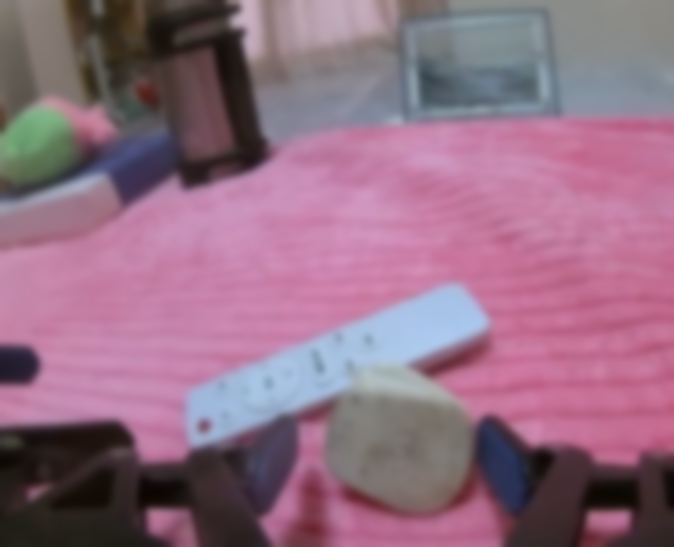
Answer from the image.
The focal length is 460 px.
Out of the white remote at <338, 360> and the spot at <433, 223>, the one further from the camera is the spot at <433, 223>.
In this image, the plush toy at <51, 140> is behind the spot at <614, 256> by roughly 13.1 inches.
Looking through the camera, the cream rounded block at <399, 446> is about 5.7 inches away.
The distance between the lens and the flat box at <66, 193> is 20.7 inches.
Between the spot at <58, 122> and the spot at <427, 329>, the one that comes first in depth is the spot at <427, 329>.
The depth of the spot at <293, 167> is 20.6 inches.
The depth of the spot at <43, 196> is 21.8 inches.
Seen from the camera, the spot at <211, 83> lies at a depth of 21.1 inches.
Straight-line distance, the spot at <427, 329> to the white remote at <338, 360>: 1.7 inches.
